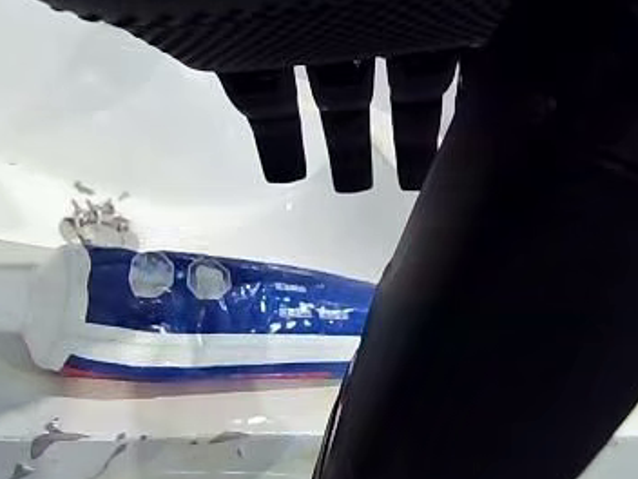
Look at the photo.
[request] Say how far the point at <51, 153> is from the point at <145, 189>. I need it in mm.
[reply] roughly 76 mm
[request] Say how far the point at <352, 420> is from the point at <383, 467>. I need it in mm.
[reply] roughly 7 mm
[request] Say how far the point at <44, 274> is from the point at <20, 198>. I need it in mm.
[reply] roughly 286 mm
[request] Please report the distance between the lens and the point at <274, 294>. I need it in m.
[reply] 0.219 m.
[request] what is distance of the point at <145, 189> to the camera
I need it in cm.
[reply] Roughly 52.0 cm from the viewpoint.
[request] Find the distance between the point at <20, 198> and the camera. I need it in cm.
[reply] That's 44.7 cm.
